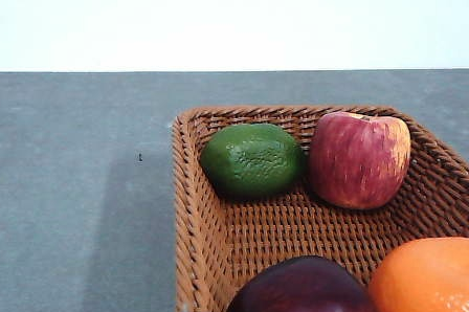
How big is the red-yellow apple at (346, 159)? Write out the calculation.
Actual span: about 6.9 cm
Edge pixels: (309, 156), (408, 166)
Apparent span = sqrt((408 - 309)^2 + (166 - 156)^2) = 100 px
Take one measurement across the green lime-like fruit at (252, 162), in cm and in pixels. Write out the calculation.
Actual span: about 5.7 cm
Edge pixels: (247, 124), (257, 196)
Apparent span = sqrt((257 - 247)^2 + (196 - 124)^2) = 73 px
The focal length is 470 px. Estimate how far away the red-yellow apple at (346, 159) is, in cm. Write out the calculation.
Depth = focal length * actual span / apparent span = 470 * 6.9 / 100 = 32.4 cm
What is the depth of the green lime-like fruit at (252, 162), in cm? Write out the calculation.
Depth = focal length * actual span / apparent span = 470 * 5.7 / 73 = 36.7 cm
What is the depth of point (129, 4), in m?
0.66
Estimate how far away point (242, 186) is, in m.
0.35
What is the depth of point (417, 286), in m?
0.22
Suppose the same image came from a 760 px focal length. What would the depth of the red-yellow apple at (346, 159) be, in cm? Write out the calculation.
Depth = focal length * actual span / apparent span = 760 * 6.9 / 100 = 52.4 cm
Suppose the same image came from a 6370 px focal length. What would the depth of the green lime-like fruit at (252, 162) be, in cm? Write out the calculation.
Depth = focal length * actual span / apparent span = 6370 * 5.7 / 73 = 497.4 cm
